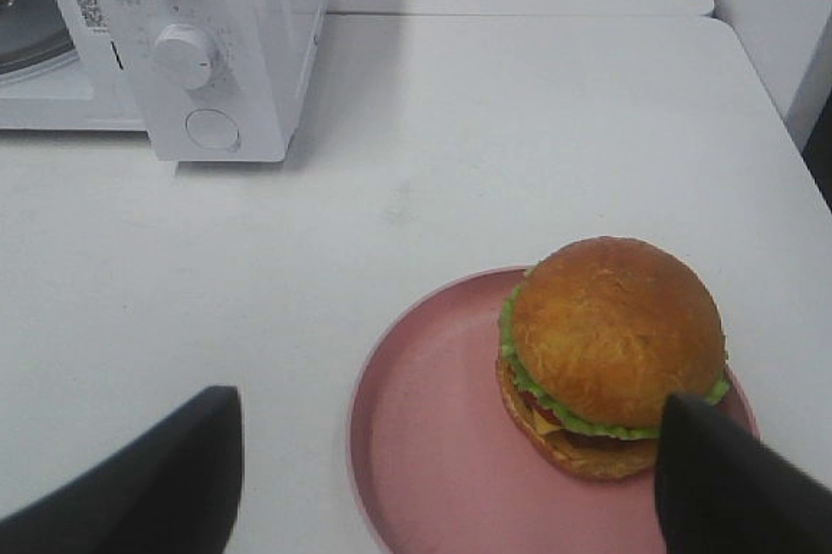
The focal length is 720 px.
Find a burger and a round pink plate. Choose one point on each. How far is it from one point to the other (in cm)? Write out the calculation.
Burger: at (611, 325), depth: about 32.1 cm
Round pink plate: at (505, 538), depth: about 34.5 cm
Difference across the image: about 11.3 cm
Depth difference = 34.5 - 32.1 = 2.4 cm
Total distance = sqrt(difference across the image^2 + depth difference^2) = sqrt(11.3^2 + 2.4^2) = 11.6 cm
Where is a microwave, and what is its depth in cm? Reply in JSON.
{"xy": [179, 38], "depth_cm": 43.5}
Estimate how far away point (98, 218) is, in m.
0.505
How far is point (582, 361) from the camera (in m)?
0.322
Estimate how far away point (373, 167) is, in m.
0.539
